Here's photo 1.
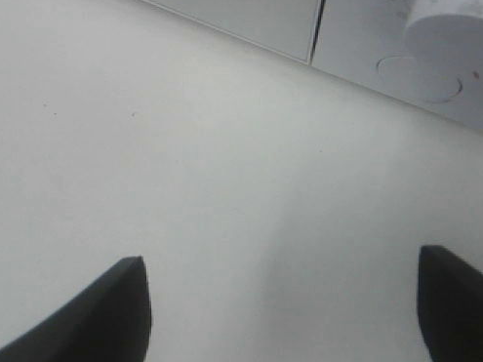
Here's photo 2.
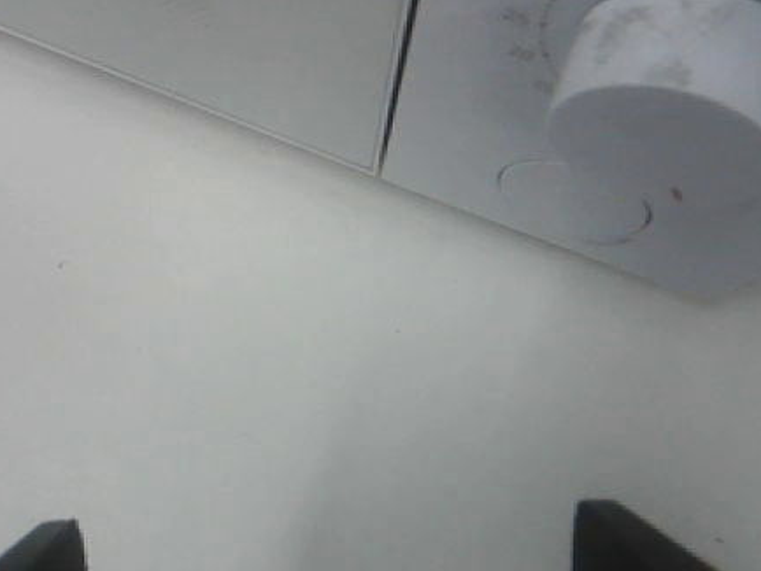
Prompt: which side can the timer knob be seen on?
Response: right

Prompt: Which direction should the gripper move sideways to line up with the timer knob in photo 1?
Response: right

